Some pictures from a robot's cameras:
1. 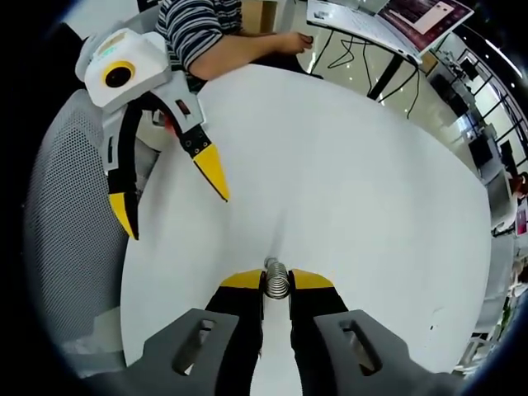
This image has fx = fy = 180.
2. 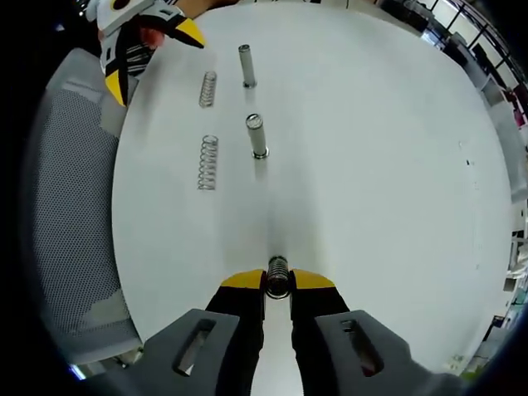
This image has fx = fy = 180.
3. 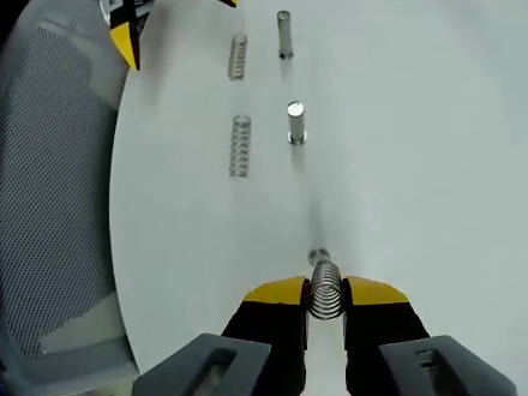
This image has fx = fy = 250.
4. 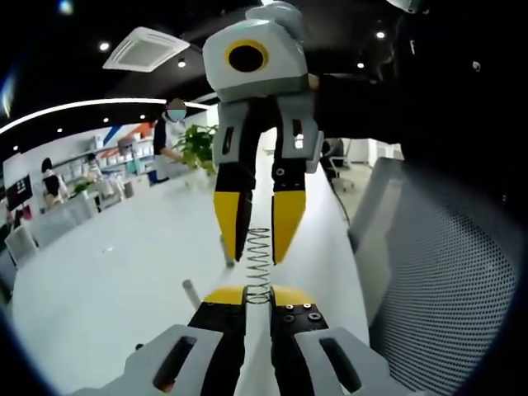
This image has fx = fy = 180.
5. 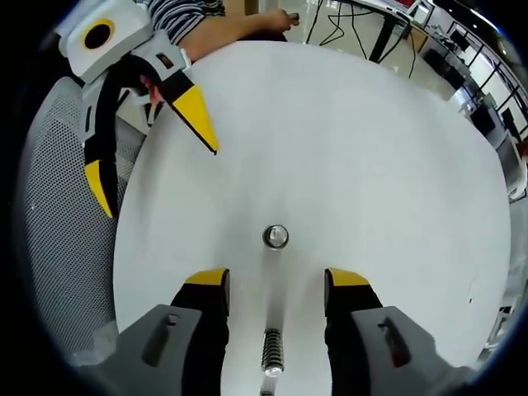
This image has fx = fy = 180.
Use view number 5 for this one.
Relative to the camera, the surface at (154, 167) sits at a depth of 172mm.
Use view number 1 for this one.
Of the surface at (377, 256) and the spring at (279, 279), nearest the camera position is the spring at (279, 279).
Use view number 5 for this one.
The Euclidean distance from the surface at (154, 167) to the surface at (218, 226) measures 110mm.
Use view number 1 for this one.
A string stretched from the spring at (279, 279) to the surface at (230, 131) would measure 215mm.
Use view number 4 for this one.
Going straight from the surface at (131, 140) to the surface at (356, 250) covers 4551mm.
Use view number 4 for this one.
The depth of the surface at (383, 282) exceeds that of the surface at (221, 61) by 94mm.
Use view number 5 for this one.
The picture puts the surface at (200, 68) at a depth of 230mm.
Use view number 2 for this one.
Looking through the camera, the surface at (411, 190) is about 147mm away.
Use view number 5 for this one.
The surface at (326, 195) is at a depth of 161mm.
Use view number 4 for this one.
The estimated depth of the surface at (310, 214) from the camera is 426mm.
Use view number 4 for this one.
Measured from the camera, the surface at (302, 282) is 226mm away.
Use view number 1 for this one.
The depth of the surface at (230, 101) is 264mm.
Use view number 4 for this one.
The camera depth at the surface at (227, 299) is 83mm.
